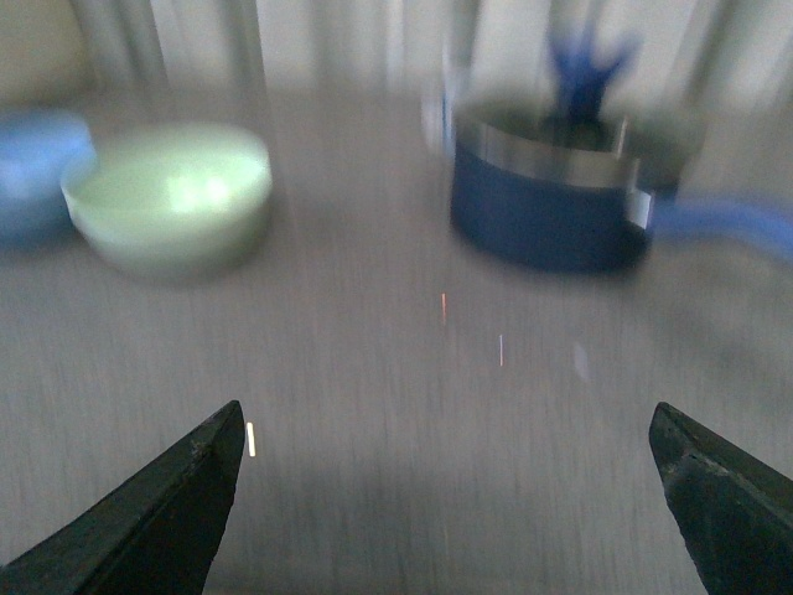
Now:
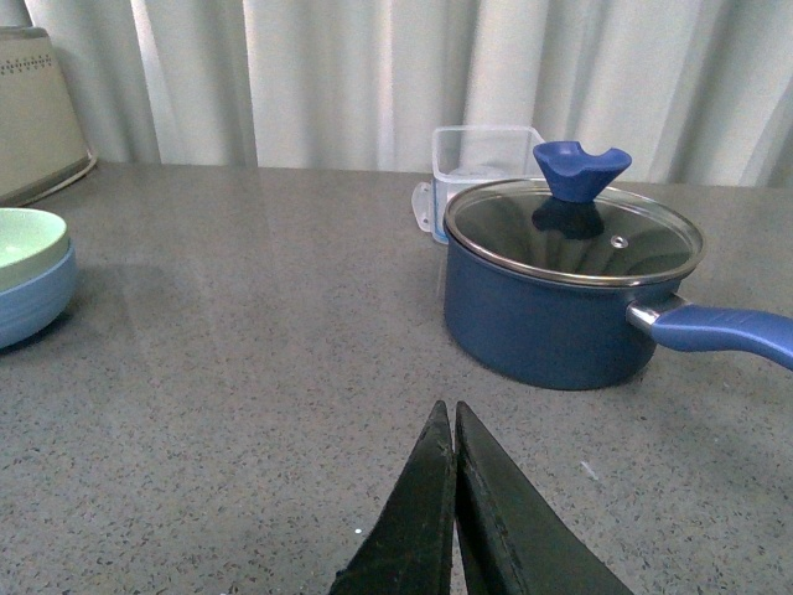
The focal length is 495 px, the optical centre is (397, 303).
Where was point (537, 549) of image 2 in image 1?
on the gripper
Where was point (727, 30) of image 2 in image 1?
out of view
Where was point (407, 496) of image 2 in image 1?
on the gripper
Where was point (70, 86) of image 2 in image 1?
out of view
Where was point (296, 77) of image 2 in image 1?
out of view
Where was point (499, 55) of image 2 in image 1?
out of view
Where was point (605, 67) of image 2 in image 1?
out of view
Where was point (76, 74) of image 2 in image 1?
out of view
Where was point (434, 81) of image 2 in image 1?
out of view
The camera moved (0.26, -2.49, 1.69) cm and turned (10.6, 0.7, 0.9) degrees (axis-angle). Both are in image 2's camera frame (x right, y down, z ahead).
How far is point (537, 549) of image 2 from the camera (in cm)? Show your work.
Match in image 1: it moves with the camera, so can't triangulate
Estimated depth ≈ 6.3 cm
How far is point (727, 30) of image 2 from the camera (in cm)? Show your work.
Match in image 1: out of view, so can't triangulate
Estimated depth ≈ 64.0 cm
